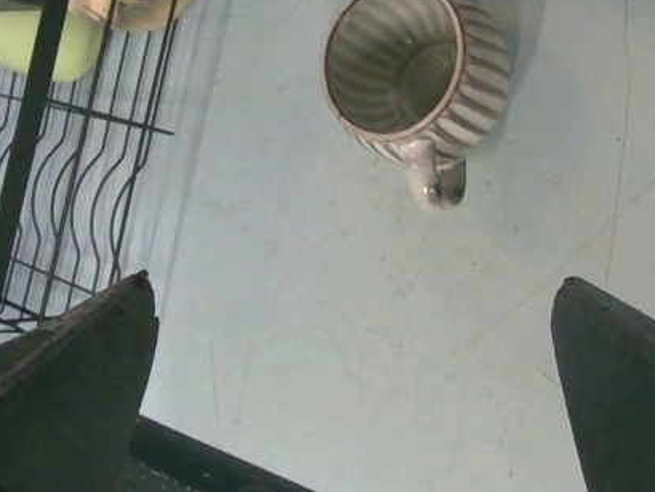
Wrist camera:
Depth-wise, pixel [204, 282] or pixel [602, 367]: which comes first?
pixel [602, 367]
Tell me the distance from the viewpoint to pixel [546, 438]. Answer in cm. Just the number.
38.4
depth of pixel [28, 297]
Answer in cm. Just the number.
61.5
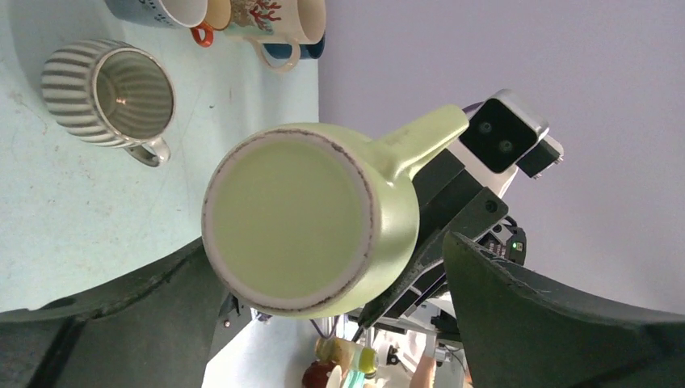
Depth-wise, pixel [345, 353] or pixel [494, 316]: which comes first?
pixel [494, 316]
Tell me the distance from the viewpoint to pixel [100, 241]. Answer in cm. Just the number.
38.3
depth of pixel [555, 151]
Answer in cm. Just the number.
22.6
